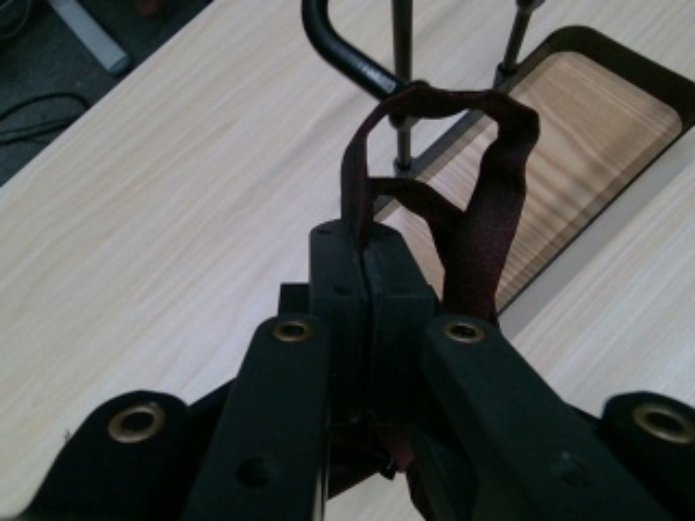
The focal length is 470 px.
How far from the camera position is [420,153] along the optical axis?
1.053 feet

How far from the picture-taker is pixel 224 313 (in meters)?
0.309

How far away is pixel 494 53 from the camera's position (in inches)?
13.47

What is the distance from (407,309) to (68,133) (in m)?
0.406

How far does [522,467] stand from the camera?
0.052 metres

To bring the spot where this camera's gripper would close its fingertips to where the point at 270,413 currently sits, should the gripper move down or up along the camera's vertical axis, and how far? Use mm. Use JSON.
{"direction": "down", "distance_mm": 17}

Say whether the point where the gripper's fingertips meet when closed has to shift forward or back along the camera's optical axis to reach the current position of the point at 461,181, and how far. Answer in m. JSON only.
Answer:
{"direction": "forward", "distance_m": 0.191}

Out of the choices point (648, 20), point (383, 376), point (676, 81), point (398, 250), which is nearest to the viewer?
point (383, 376)

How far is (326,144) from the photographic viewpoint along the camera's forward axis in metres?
0.339

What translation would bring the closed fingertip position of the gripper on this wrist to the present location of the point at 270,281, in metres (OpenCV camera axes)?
(-0.055, 0.012, 0.199)

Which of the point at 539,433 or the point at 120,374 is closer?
the point at 539,433

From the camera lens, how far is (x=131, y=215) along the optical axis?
0.347m

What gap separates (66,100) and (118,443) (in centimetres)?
148.5

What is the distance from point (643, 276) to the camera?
0.277 metres

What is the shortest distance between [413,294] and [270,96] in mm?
314

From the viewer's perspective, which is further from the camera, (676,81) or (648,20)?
(648,20)

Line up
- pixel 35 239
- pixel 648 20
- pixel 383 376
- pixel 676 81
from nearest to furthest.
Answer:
pixel 383 376 < pixel 676 81 < pixel 648 20 < pixel 35 239

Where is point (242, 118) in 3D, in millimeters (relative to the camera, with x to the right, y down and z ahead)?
(-82, -110, 360)

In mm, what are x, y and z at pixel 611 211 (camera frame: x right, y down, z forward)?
(158, -29, 292)

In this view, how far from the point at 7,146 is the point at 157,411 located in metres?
1.517

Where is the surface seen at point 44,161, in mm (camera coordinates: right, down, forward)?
(-255, -83, 380)

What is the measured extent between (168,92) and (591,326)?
1.158 ft

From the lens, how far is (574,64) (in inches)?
12.48

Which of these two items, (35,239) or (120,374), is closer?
(120,374)

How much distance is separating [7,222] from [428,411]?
0.411m

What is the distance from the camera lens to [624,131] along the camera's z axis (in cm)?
29.7

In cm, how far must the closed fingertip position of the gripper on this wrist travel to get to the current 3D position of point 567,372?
20.3
